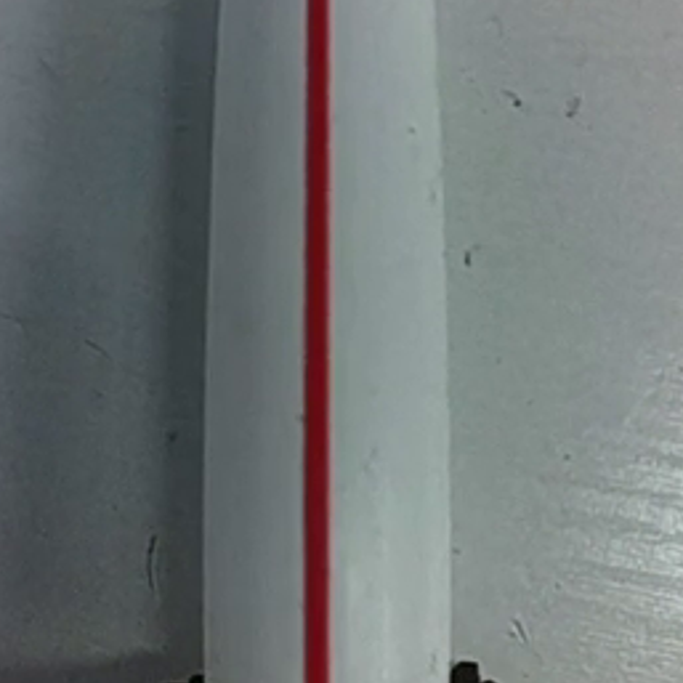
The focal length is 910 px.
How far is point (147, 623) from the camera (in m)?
0.099
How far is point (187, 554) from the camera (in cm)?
10.1
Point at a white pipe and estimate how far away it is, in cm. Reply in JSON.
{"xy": [389, 591], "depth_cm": 9.4}
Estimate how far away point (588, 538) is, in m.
0.098
